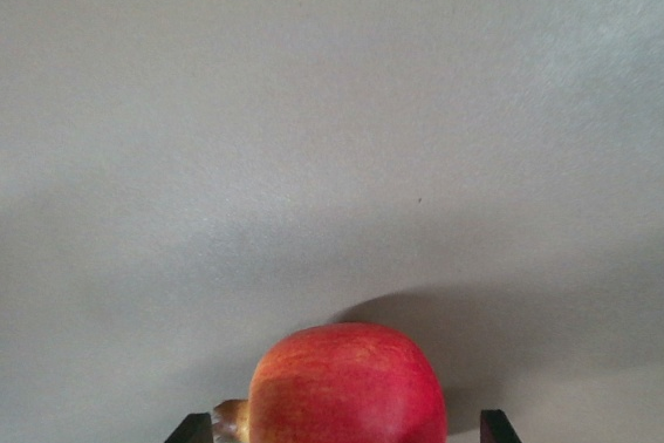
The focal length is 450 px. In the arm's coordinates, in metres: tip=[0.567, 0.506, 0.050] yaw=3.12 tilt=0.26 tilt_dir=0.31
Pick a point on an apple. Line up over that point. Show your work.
Apple: at (344, 426)
Going straight down, the gripper lands at: (347, 421)
Error right in the picture ≈ 0.004 m
Error up in the picture ≈ 0.007 m
Picture right, in the arm's axes = (cos(yaw), sin(yaw)) = (cos(3.12), sin(3.12)) = (-1.000, 0.022)
Picture up, in the arm's axes = (-sin(yaw), cos(yaw)) = (-0.022, -1.000)
Move = error right · picture right + error up · picture up = 0.004 · (-1.000, 0.022) + 0.007 · (-0.022, -1.000) = (-0.004, -0.007) m
Goal = tip + move = (0.567, 0.506) + (-0.004, -0.007) = (0.563, 0.499) m
Distance to move = √((-0.004)² + (-0.007)²) = 0.008 m
Already lined up (within 0.02 m)? 0.008 < 0.02, so yes
